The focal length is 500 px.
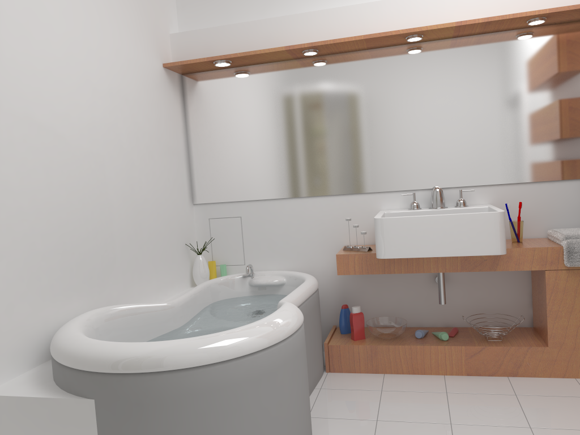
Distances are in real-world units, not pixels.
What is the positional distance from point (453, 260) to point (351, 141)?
0.98 metres

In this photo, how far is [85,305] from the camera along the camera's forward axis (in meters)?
2.32

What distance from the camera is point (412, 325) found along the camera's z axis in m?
3.20

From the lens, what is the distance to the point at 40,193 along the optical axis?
208 centimetres

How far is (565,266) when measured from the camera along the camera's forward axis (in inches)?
103

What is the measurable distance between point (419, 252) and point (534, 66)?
1.31m

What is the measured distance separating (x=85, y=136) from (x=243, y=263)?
1.43 meters

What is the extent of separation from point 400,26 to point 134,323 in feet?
7.20

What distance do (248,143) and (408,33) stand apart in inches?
47.3

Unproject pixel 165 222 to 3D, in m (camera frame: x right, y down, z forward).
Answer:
(-0.77, 0.03, 3.09)

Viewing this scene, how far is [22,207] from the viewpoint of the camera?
198 cm

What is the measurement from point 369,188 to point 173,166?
126cm

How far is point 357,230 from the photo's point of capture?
127 inches

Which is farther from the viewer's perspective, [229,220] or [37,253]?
[229,220]

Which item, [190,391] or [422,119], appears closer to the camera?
[190,391]

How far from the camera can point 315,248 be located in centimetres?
331

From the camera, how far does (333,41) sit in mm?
2898

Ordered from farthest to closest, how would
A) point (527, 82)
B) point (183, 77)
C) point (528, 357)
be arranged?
point (183, 77)
point (527, 82)
point (528, 357)

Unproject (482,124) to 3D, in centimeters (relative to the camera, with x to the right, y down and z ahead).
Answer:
(114, -55, 299)

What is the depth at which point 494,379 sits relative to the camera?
2723 millimetres

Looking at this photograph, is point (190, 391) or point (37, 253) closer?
point (190, 391)

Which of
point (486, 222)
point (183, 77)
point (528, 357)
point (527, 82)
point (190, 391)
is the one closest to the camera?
point (190, 391)

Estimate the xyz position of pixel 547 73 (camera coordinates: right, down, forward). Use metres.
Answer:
(1.48, -0.82, 2.88)
